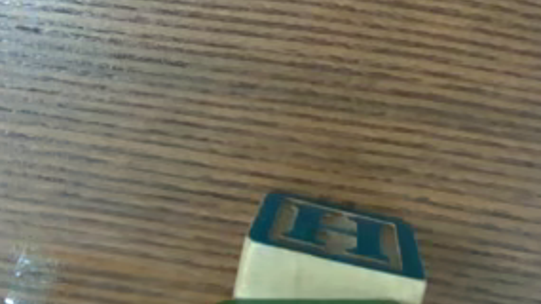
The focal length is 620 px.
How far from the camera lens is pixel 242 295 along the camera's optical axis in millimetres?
96

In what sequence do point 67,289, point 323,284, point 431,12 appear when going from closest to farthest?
point 323,284, point 431,12, point 67,289

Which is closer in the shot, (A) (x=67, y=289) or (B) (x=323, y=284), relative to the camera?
(B) (x=323, y=284)

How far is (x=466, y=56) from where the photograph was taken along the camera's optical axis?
116 millimetres

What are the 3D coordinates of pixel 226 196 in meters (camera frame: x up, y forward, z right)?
(-0.009, 0.127, -0.009)

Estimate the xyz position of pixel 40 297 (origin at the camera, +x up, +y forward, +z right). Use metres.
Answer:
(-0.032, 0.137, -0.050)

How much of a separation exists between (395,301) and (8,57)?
8.9 centimetres

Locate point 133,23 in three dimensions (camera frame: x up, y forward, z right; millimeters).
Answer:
(25, 122, -26)

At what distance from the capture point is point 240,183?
0.415 ft

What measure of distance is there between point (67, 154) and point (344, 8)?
0.208 feet

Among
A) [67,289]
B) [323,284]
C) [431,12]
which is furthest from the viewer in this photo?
[67,289]

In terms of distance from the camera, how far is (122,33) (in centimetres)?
12.2

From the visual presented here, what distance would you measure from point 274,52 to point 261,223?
3.5 centimetres

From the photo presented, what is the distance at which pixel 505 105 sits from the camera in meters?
0.12

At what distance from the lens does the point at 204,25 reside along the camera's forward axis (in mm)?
120

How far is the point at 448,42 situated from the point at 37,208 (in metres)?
0.09

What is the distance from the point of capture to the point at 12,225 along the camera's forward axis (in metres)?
0.13

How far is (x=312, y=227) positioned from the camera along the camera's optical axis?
10.7 centimetres

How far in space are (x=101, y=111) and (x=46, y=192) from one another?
0.071 feet

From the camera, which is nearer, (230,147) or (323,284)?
(323,284)

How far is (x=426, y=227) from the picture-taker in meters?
0.12

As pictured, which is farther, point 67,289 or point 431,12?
point 67,289
